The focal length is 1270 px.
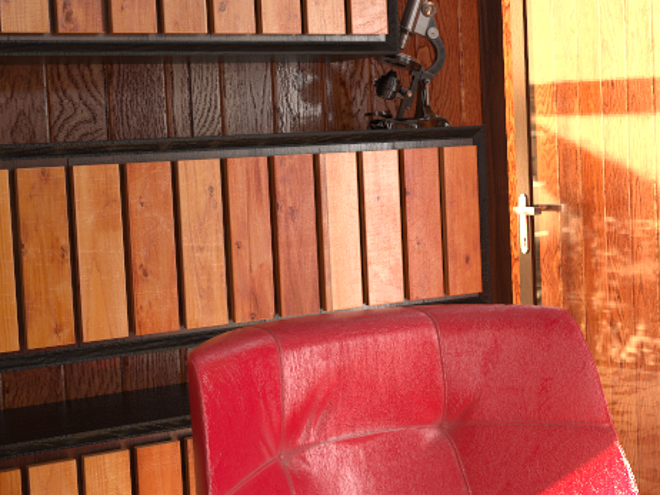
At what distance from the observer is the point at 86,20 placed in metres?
2.26

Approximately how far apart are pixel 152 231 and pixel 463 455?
0.85 meters

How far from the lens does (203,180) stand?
238 cm

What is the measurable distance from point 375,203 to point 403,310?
2.54 feet

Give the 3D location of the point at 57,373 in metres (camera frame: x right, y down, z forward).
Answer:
(-0.53, 0.25, 2.61)

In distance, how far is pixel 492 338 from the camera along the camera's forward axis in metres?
1.73

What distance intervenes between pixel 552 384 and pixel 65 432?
1.00 meters

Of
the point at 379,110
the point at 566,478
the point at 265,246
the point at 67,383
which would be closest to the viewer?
the point at 566,478

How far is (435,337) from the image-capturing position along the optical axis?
5.72 ft

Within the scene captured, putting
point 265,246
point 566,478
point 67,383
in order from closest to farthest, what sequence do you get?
point 566,478
point 265,246
point 67,383

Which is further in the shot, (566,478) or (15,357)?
(15,357)

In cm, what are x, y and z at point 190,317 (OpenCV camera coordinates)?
(-25, 13, 238)

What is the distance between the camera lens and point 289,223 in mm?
2455

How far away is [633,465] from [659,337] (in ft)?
1.33

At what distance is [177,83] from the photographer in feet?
8.77

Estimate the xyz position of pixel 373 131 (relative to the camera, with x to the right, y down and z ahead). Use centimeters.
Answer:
(9, -23, 254)

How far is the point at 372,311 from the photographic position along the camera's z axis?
1.78m

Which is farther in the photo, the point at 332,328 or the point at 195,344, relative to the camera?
the point at 195,344

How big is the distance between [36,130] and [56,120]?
0.04 m

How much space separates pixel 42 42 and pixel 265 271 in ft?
1.89

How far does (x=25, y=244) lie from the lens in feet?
7.36

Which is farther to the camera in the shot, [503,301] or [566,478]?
[503,301]

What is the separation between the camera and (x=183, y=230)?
93.2 inches
